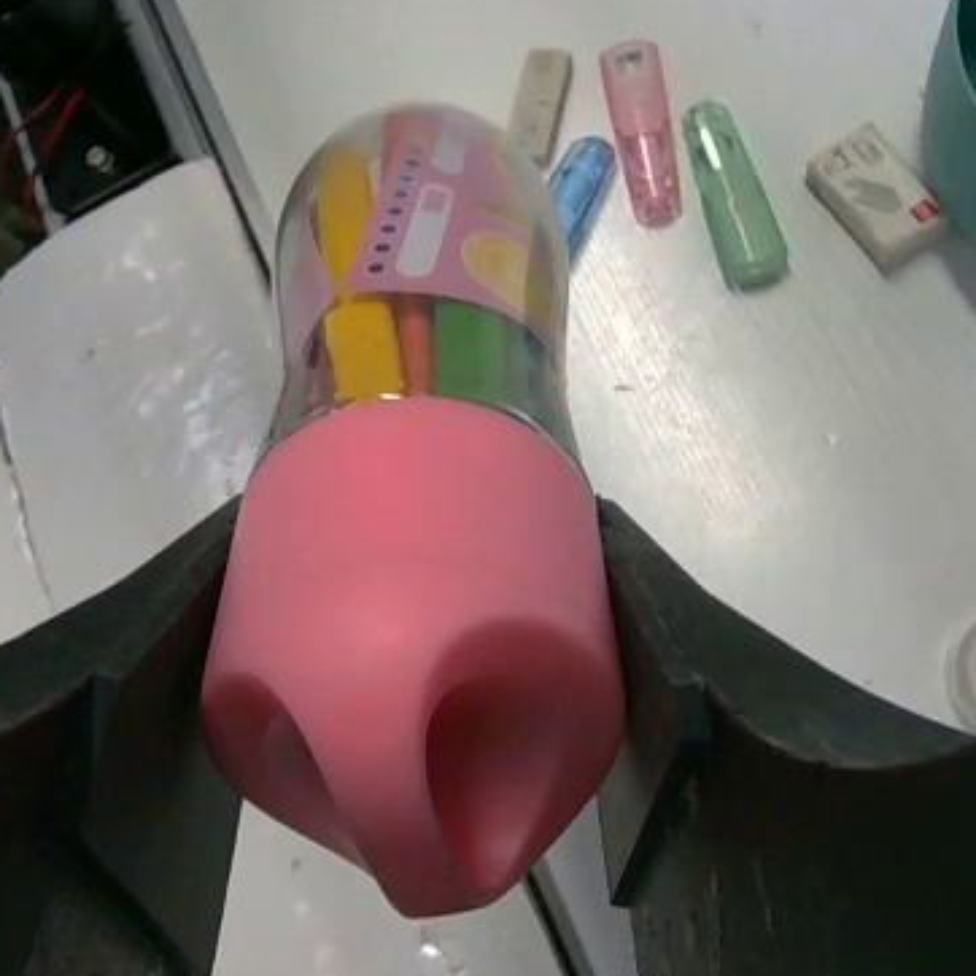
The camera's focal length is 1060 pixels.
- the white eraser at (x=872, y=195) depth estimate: 420 millimetres
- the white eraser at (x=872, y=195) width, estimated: 33 millimetres
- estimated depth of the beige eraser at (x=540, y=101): 475 millimetres
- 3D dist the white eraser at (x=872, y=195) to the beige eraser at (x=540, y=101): 149 millimetres
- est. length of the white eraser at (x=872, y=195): 57 millimetres
